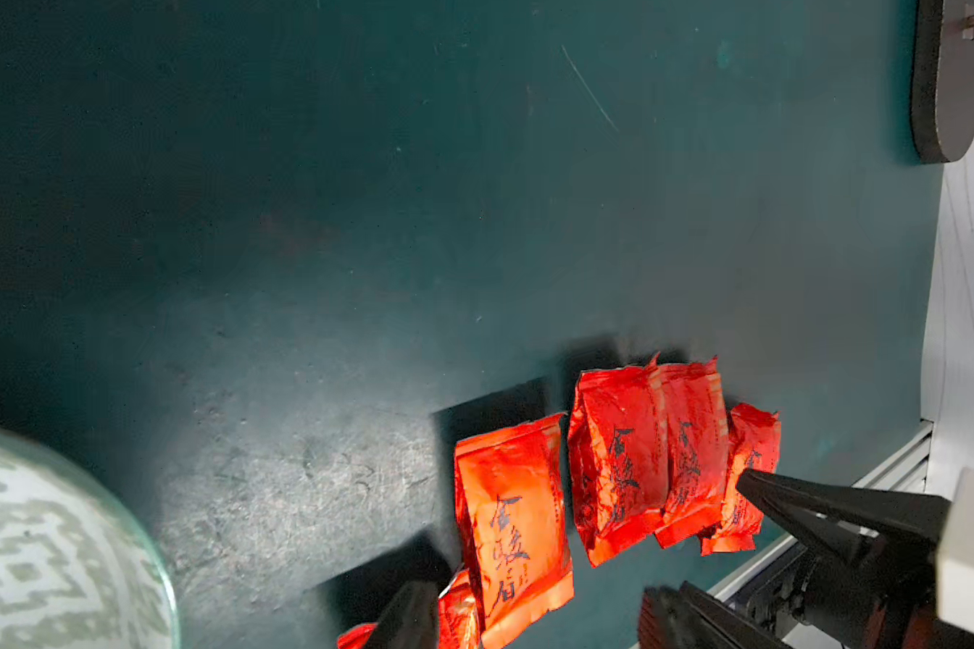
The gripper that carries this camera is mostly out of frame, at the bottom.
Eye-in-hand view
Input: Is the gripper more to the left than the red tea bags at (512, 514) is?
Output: nope
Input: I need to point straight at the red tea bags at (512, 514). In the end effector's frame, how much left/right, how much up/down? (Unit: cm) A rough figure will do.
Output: left 1 cm, then down 7 cm
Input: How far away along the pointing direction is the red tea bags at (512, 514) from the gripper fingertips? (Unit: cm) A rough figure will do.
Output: 10 cm
